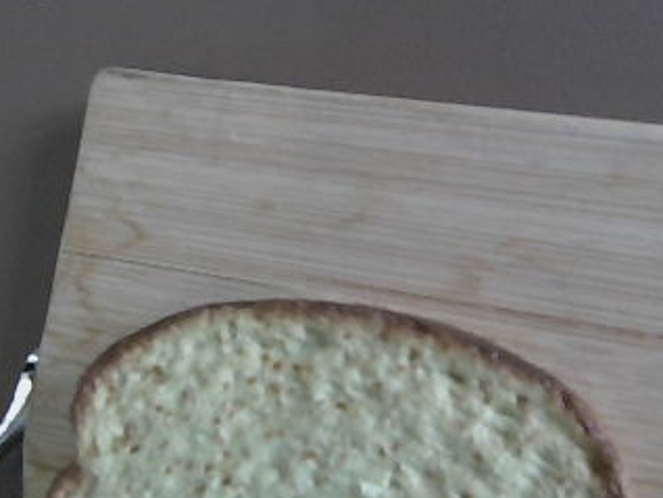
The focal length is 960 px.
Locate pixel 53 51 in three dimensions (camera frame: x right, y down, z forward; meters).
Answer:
(-0.068, -0.048, 0.239)

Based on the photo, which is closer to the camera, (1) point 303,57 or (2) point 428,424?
(2) point 428,424

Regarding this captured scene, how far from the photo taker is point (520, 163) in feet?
0.603

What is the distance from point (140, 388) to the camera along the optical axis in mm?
180

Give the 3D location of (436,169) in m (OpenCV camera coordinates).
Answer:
(0.021, -0.016, 0.188)

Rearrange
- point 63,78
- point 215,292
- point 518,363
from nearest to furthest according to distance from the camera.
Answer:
point 518,363 < point 215,292 < point 63,78

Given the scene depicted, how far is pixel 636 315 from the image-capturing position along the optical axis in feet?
0.567

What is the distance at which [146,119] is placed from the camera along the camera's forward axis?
0.209 meters

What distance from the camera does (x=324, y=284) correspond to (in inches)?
7.54

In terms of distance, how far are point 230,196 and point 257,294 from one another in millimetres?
22

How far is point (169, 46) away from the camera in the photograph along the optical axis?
0.229 meters

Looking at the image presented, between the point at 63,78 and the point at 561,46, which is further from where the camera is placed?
the point at 63,78

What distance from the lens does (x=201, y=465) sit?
0.174m

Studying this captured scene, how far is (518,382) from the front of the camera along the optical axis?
15.9 centimetres

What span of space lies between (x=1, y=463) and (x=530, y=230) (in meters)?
0.131

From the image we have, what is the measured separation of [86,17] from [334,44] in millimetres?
64

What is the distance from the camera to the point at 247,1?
0.736ft

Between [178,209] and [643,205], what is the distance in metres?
0.094

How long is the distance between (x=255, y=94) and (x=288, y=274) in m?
0.039

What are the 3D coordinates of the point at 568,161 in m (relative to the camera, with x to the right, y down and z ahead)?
(0.045, -0.017, 0.181)

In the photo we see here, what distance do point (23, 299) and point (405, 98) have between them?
10.2 cm

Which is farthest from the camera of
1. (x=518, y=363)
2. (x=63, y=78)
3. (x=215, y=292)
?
(x=63, y=78)

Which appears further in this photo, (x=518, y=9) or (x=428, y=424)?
(x=518, y=9)
